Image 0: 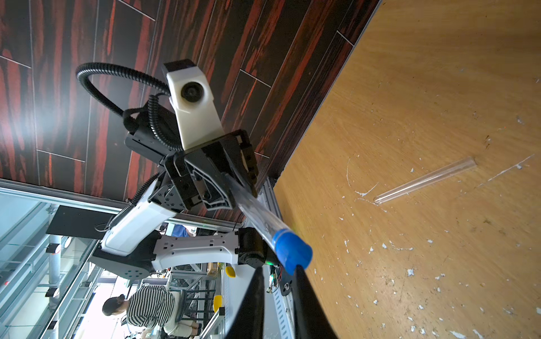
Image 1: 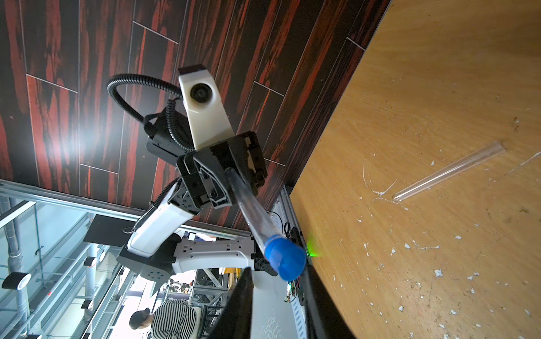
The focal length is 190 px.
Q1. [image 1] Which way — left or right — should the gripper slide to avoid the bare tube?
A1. left

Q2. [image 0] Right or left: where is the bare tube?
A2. right

